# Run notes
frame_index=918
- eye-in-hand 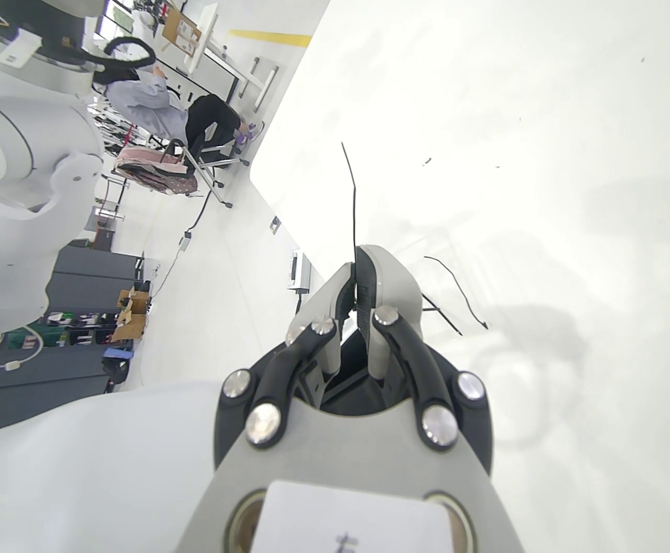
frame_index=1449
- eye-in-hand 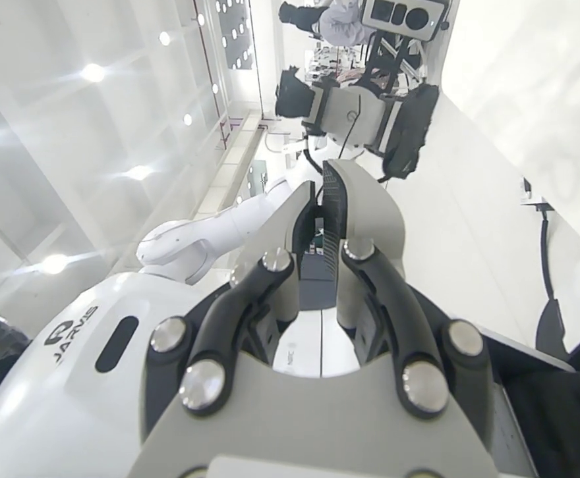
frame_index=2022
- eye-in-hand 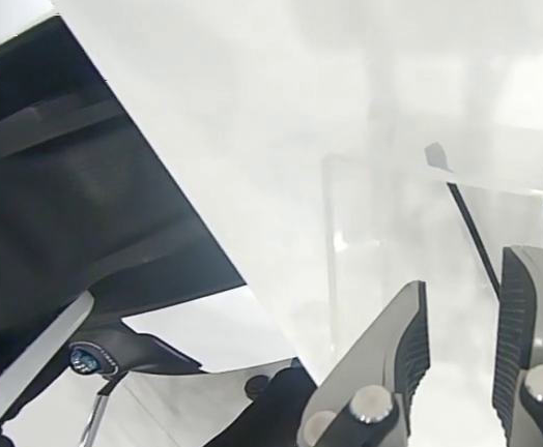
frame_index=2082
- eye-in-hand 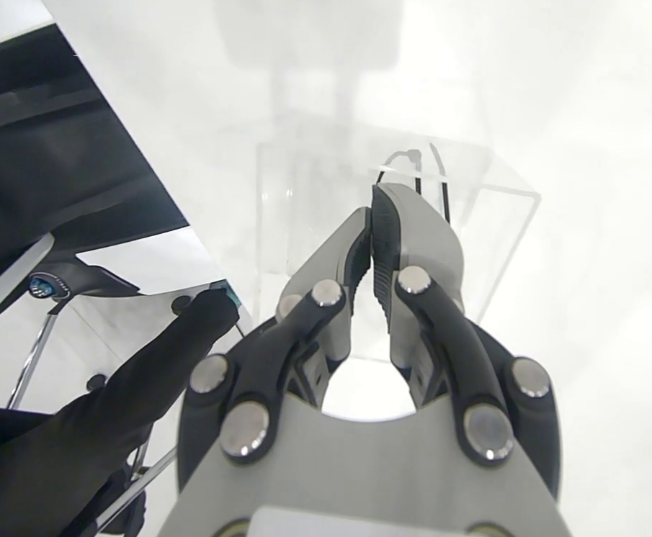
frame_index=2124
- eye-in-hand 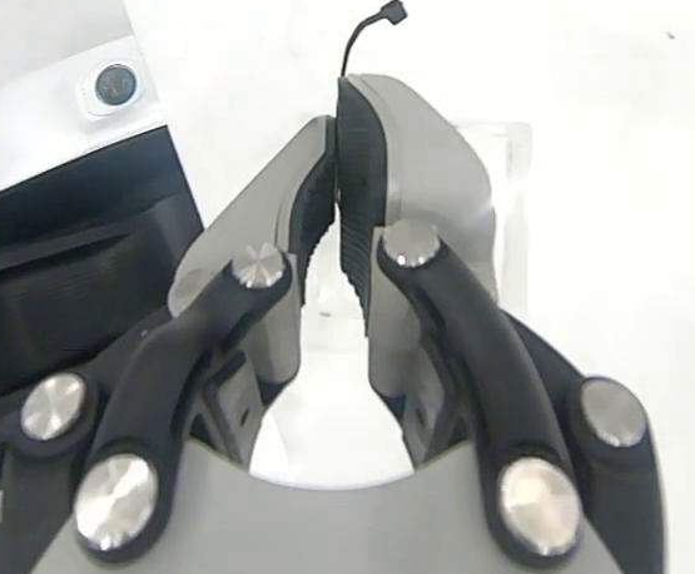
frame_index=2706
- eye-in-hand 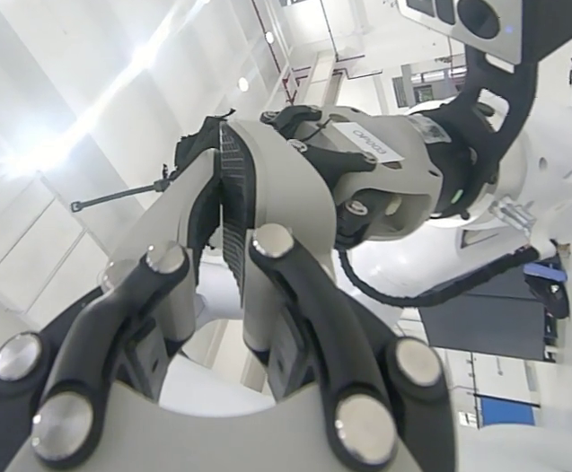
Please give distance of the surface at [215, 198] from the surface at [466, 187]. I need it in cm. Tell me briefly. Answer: ~16.7 cm
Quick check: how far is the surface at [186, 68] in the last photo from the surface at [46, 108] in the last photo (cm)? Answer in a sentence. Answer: The distance is about 239.2 cm.
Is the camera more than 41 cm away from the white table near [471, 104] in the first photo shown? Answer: no
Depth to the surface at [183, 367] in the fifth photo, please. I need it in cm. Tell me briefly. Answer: Depth: 7.8 cm.
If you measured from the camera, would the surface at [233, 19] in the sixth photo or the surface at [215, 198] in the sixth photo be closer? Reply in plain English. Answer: The surface at [215, 198] in the sixth photo, by the look of it.
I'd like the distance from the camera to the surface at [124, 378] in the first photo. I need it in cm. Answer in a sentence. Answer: That's 361.7 cm.
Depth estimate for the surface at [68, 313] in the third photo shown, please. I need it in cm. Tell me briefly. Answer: 59.6 cm.
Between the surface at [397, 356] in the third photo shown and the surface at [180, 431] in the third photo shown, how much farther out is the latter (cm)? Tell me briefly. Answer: Approximately 134.4 cm.
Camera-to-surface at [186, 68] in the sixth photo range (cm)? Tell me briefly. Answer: Close to 615.7 cm.
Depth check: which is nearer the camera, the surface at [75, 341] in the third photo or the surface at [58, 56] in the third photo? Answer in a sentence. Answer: The surface at [58, 56] in the third photo is closer.
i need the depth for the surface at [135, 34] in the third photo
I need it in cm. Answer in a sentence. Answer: It's about 15.9 cm away.
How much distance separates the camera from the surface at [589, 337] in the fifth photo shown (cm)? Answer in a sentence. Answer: It's 25.2 cm away.
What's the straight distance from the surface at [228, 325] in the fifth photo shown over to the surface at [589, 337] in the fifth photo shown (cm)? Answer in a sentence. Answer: It comes to 20.6 cm.
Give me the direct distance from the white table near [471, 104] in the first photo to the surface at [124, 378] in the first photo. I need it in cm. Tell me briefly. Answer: 539.5 cm
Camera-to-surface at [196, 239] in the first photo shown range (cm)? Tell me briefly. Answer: Close to 296.7 cm.
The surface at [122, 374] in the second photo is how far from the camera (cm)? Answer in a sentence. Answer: The camera is 42.0 cm from the surface at [122, 374] in the second photo.
